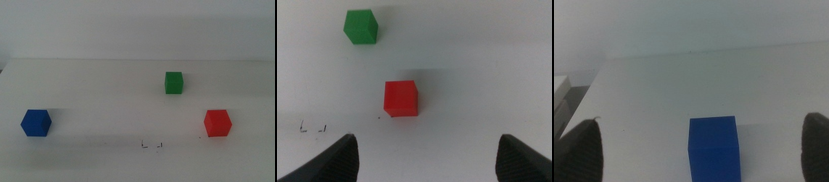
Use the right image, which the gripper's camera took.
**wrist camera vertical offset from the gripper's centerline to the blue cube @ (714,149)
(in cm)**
Down 12.0 cm.

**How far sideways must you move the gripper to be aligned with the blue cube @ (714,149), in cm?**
Right 1.8 cm.

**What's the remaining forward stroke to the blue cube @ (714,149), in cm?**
15.7 cm.

